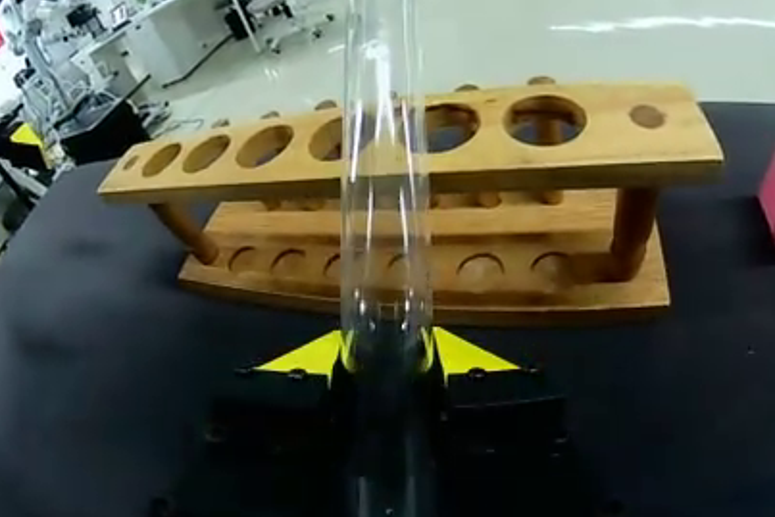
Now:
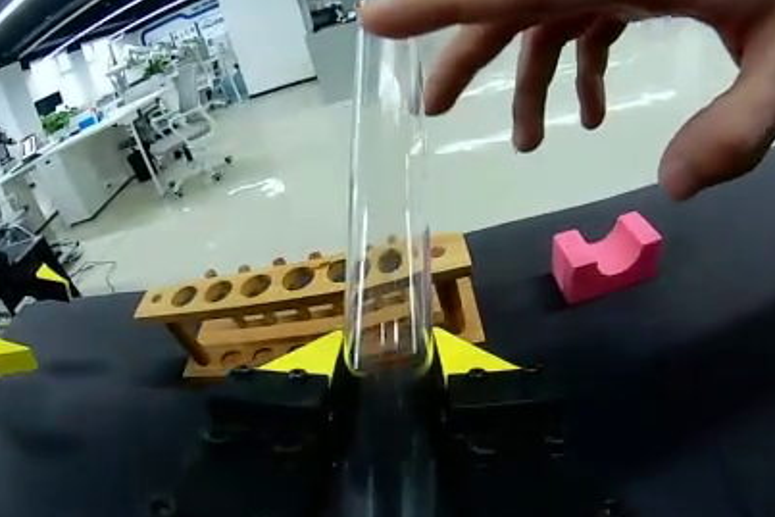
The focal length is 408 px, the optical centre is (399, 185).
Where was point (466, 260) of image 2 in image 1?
[709, 146]
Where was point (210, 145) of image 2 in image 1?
[312, 3]
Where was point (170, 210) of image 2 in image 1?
[266, 67]
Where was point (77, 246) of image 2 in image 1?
[166, 107]
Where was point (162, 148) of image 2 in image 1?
[260, 6]
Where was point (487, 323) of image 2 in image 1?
[669, 267]
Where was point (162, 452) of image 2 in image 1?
[136, 387]
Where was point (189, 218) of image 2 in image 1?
[285, 74]
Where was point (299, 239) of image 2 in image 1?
hidden
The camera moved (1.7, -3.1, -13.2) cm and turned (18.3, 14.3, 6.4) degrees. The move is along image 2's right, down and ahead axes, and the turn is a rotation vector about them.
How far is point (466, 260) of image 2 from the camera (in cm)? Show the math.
Same point in image 1: (709, 146)
Lens distortion: too large to triangulate
Depth by eye ≈ 22.4 cm
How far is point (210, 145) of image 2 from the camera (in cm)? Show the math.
Same point in image 1: (312, 3)
Lens distortion: too large to triangulate
Depth by eye ≈ 369.2 cm
